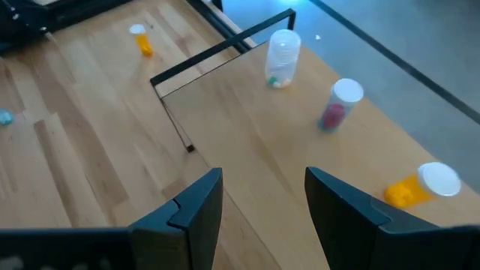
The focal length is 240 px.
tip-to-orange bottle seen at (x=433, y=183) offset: Right by 0.130 meters, down by 0.042 meters, forward by 0.060 meters
